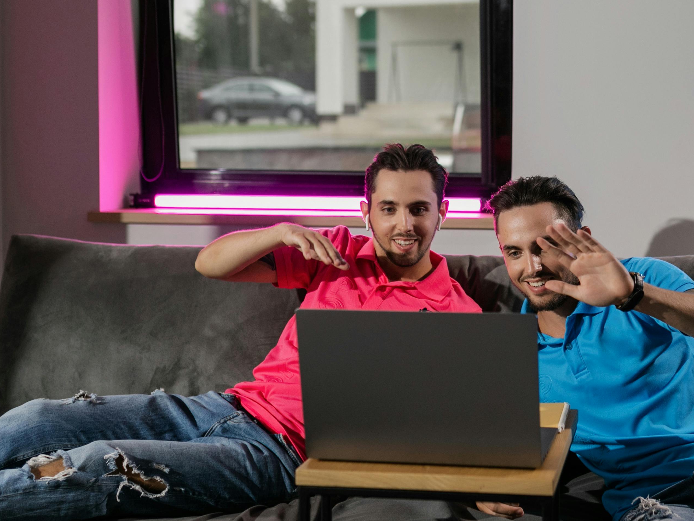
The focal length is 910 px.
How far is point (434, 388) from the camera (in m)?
1.194
